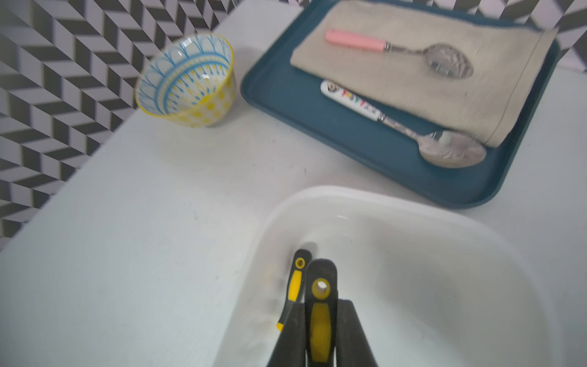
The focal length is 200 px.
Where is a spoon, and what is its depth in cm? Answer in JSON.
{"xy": [445, 59], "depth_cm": 22.2}
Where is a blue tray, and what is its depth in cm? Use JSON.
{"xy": [278, 88], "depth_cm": 27.1}
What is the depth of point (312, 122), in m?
0.24
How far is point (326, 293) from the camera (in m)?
0.09
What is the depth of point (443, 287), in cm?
16.1
